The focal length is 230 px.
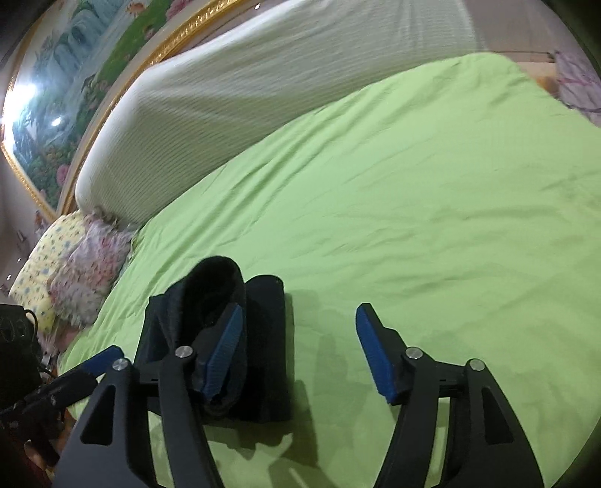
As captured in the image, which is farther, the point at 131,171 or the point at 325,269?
the point at 131,171

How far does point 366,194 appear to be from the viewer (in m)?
0.245

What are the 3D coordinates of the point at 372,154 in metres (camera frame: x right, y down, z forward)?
(0.096, -0.127, 0.278)

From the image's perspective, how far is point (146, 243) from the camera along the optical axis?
0.555 meters

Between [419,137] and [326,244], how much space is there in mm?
191

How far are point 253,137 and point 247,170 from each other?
0.342 ft

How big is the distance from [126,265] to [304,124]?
67.7 cm

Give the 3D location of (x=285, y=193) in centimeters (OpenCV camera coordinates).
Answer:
(-2.2, -8.4, 33.8)

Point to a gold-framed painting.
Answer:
(75, 75)

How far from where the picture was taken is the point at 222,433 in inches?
6.05

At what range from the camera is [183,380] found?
0.061m

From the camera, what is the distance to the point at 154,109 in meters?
0.394

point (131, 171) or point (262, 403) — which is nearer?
point (262, 403)

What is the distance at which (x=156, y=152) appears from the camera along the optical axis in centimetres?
47.5

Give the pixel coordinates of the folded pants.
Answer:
(266,350)

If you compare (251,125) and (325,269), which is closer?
(325,269)

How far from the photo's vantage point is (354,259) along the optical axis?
0.677ft

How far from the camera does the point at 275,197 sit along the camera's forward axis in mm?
347

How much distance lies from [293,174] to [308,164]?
30mm
